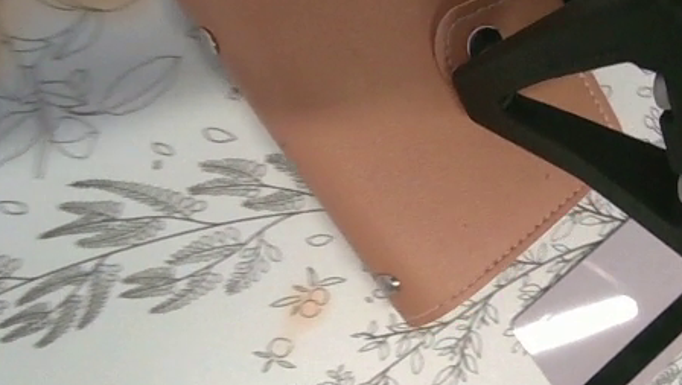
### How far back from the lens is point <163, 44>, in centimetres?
16.3 cm

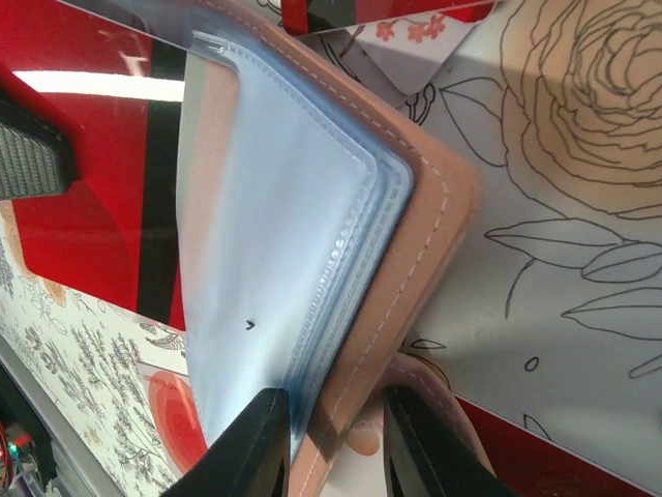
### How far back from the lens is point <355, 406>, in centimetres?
7.8 cm

